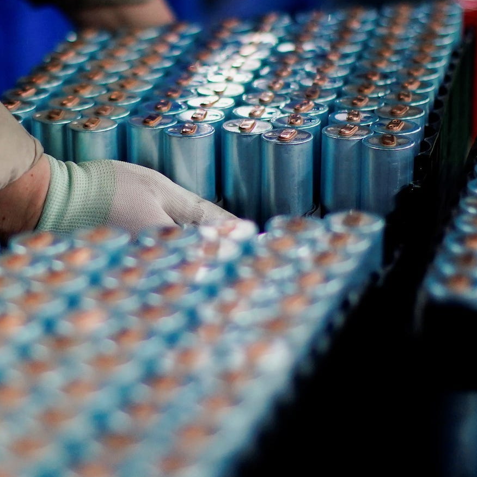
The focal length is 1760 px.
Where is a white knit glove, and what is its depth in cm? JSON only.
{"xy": [118, 198], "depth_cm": 120.8}
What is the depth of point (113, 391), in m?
0.932
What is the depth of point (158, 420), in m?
0.912
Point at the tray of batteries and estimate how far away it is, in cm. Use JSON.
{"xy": [254, 105], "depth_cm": 127.8}
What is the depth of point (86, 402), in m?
0.923
